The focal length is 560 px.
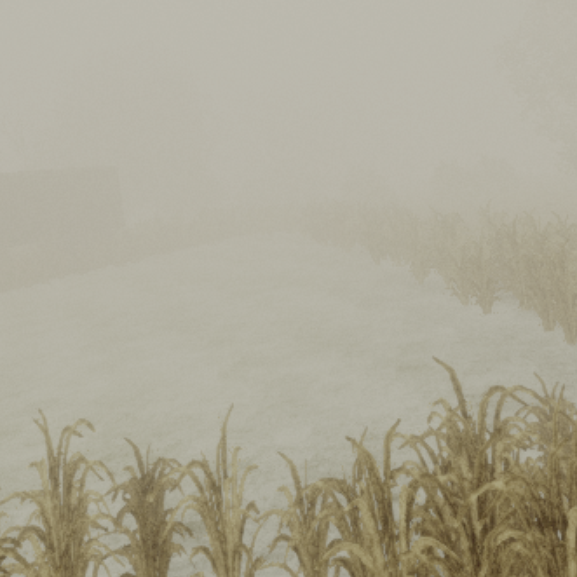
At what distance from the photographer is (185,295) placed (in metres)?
21.2

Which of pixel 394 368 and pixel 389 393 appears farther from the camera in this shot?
pixel 394 368

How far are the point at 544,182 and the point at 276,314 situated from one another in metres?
34.7

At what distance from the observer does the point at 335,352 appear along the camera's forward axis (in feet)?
40.7

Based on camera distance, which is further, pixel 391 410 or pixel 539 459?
pixel 391 410

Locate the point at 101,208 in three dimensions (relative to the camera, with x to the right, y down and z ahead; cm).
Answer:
(-1101, -484, 3240)

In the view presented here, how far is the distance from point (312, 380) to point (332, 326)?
3306 mm

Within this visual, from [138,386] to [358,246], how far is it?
1543cm

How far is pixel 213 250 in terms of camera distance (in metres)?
32.9

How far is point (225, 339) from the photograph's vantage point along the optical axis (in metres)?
14.9

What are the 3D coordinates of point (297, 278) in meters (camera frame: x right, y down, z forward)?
(0.31, -0.52, 21.06)

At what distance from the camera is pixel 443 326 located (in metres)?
12.8

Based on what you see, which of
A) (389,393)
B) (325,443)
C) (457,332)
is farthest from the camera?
(457,332)

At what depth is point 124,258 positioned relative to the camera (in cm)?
3018

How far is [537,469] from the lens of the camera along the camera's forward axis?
3919 millimetres

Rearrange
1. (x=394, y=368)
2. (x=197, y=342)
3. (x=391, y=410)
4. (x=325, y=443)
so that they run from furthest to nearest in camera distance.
(x=197, y=342) → (x=394, y=368) → (x=391, y=410) → (x=325, y=443)

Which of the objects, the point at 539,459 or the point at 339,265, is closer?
the point at 539,459

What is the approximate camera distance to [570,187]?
34258 millimetres

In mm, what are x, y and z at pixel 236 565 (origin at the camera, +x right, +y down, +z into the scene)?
(-429, 2171, 5031)
